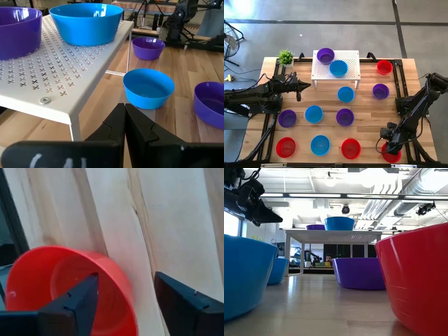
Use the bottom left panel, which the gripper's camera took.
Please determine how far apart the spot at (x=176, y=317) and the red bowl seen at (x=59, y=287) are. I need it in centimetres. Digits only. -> 12.0
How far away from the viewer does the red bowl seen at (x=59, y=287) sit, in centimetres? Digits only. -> 15.8
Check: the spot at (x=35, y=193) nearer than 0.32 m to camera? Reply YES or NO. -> YES.
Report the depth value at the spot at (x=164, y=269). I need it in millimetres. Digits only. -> 128
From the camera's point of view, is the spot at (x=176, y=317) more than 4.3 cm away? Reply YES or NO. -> YES.
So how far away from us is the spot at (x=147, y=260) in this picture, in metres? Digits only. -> 0.132
